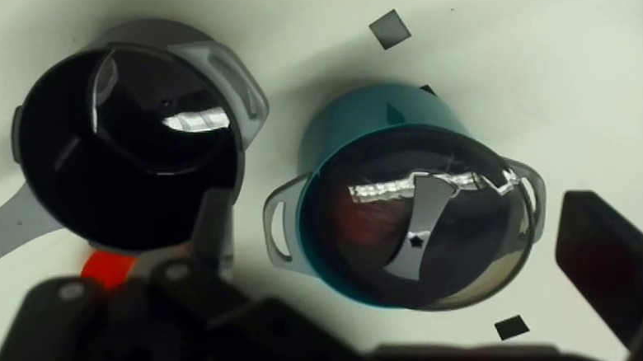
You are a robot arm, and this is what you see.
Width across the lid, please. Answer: 12.4 cm wide.
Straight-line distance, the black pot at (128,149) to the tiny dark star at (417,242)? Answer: roughly 18.8 cm
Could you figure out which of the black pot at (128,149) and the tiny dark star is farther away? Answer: The black pot is the farther one.
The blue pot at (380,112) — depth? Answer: It's about 32.0 cm away.
